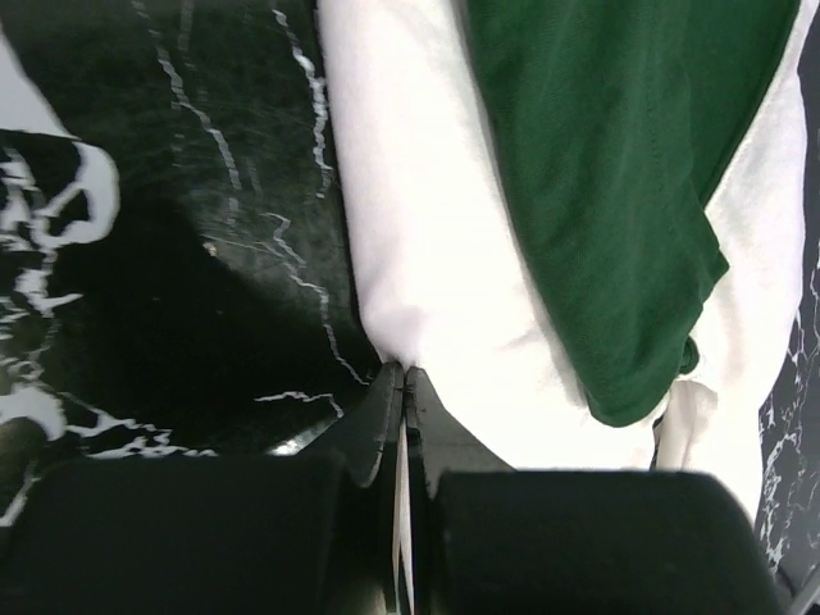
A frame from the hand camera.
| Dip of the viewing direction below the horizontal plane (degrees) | 55 |
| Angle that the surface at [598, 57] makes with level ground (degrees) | 17 |
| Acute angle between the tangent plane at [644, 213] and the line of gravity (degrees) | 81 |
